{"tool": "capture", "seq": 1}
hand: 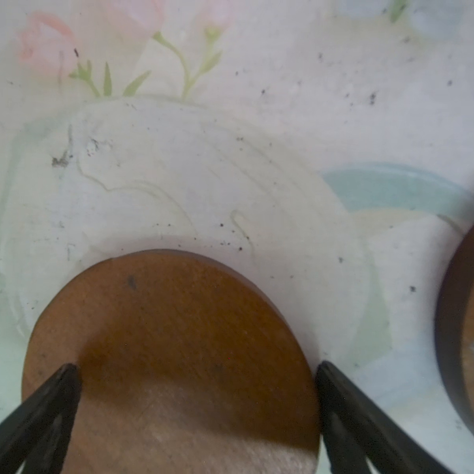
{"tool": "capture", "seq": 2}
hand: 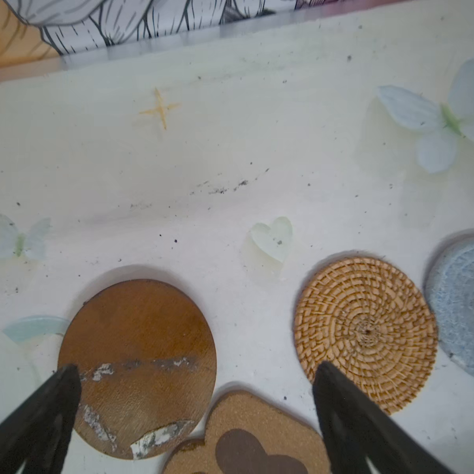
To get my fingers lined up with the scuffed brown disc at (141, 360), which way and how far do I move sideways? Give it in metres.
0.038 m left
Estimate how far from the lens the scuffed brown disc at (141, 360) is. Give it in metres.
~0.185 m
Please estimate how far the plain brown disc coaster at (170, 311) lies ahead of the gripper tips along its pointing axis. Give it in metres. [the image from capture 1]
~0.006 m
